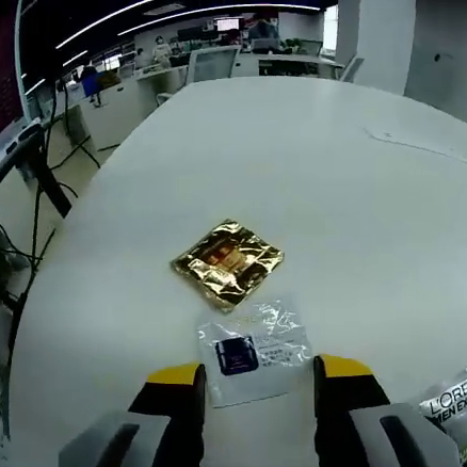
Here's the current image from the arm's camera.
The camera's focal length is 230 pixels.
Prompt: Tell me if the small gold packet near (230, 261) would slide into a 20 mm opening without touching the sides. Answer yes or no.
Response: no

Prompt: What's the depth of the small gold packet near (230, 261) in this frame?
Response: 16.5 cm

